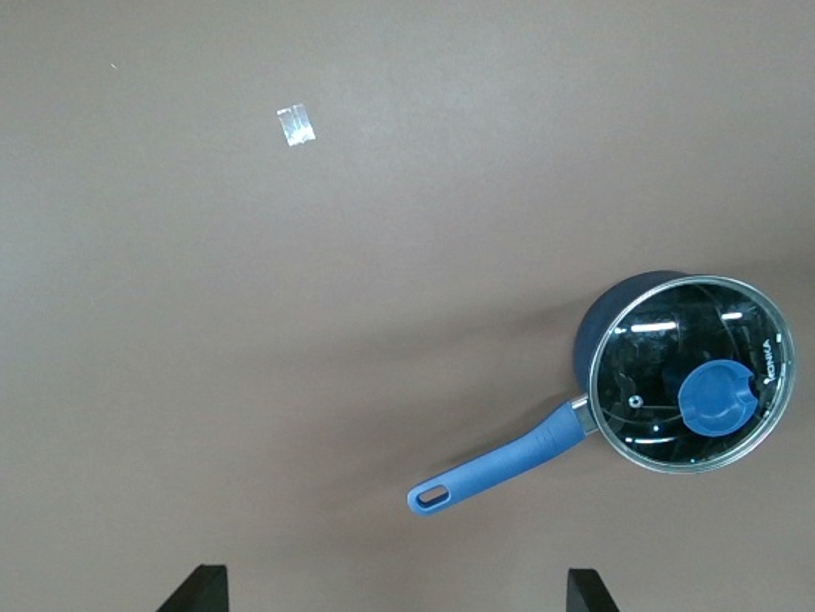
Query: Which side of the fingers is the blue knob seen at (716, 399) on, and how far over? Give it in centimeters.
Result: Roughly 22.0 cm to the right.
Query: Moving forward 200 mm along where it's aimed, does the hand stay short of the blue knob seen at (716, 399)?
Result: Yep.
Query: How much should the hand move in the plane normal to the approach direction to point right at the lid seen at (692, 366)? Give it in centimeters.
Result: Go 21.2 cm to the right and 3.3 cm up.
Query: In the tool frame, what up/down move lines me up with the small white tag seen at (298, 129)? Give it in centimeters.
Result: Move the gripper 23.4 cm up.
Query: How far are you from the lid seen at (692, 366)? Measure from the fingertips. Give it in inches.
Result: Estimated at 14.2 in.
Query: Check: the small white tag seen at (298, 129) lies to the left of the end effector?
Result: Yep.
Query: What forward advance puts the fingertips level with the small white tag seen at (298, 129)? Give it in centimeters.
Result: 35.5 cm in the pointing direction.
